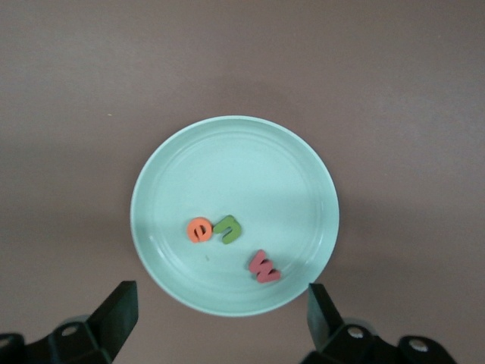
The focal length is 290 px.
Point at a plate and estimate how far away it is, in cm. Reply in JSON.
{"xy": [227, 174], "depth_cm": 29.1}
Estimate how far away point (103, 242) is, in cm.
31.0
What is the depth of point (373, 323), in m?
0.327
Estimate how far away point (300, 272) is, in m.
0.301
